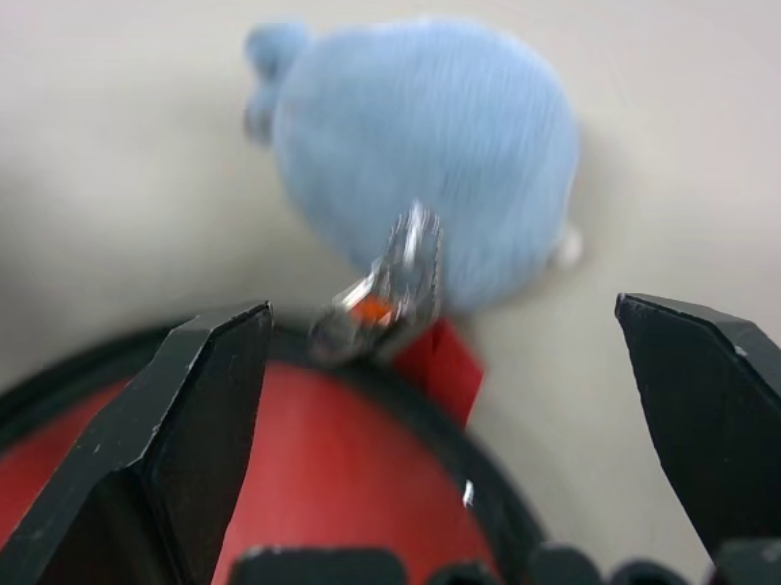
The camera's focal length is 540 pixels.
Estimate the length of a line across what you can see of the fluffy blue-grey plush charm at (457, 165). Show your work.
Actual size ≈ 8.3 cm
Opposite edges: (280, 170), (575, 162)
Apparent size = √((575 - 280)² + (170 - 162)²) = 295 px
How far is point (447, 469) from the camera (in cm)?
13.0
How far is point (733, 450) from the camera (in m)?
0.070
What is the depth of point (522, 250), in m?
0.143
